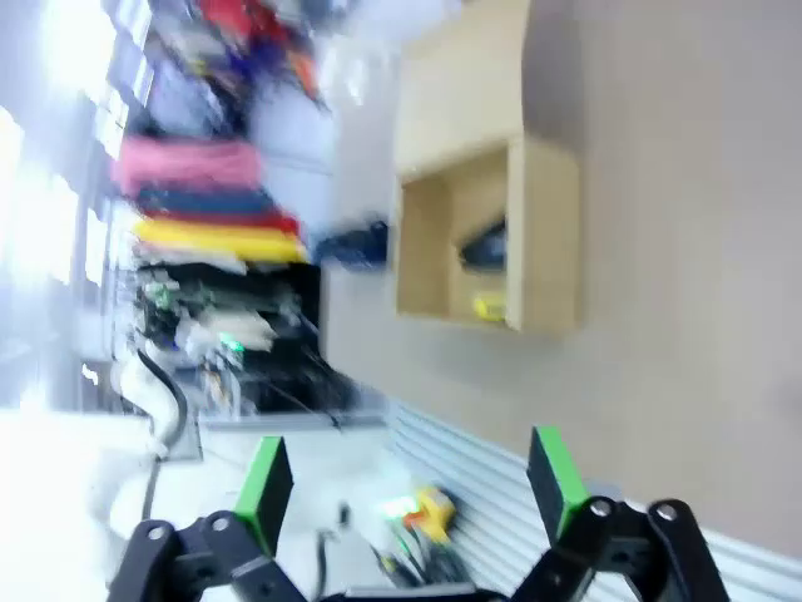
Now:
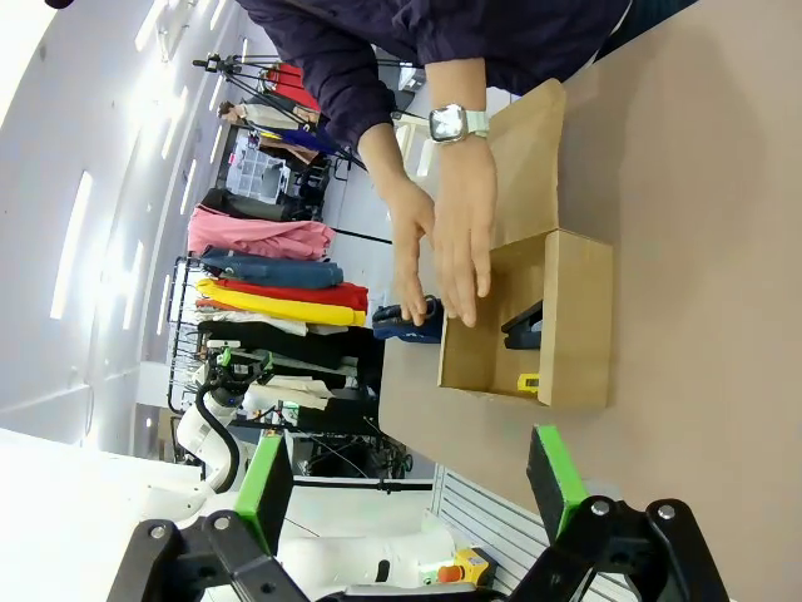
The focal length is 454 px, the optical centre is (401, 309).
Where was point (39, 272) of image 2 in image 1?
out of view
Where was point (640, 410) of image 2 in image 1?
[616, 334]
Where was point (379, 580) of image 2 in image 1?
[341, 525]
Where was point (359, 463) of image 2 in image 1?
[306, 402]
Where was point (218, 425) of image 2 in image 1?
[163, 375]
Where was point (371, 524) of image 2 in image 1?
[325, 463]
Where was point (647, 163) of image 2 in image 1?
[617, 75]
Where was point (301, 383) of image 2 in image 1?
[244, 324]
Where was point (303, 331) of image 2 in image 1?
[243, 270]
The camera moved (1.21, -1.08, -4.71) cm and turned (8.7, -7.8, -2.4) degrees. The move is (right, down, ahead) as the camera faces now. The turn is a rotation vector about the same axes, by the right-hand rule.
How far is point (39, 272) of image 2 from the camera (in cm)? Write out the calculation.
Match in image 1: out of view, so can't triangulate
Depth by eye ~ 228.7 cm
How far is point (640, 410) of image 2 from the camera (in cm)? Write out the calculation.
Match in image 1: (616, 334)
Lens distortion: too large to triangulate
Depth by eye ~ 40.5 cm
